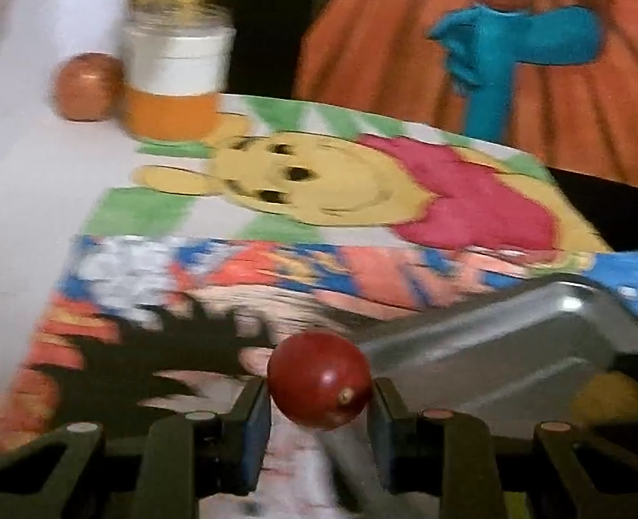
- closest between the orange-brown fruit near x=88, y=87 and the metal tray near x=504, y=347: The metal tray.
- line length the small dark-red fruit near x=321, y=389 to the jar near x=178, y=76: 32 centimeters.
- straight-line distance the cartoon-printed cloth near x=167, y=325 to the surface at x=436, y=209: 22 centimeters.
- the small dark-red fruit near x=321, y=389-to-jar near x=178, y=76 depth gap: 24 centimeters.
- the cartoon-printed cloth near x=167, y=325 distance to camera: 26 centimeters.
- d(the surface at x=160, y=362, the metal tray near x=504, y=347): 17 centimeters.
- the surface at x=146, y=370 or the surface at x=436, y=209 farther away: The surface at x=436, y=209.
